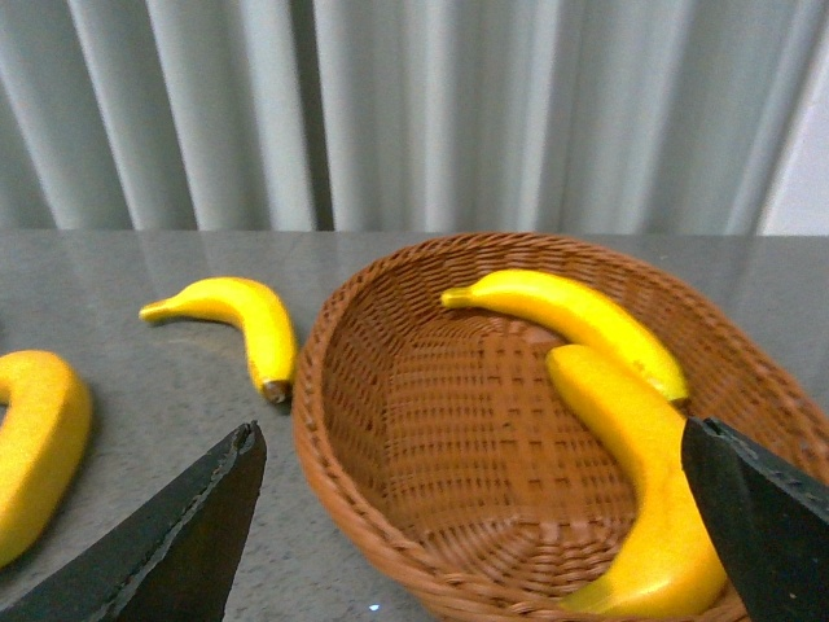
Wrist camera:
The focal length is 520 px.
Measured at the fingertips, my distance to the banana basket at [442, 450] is 8 in.
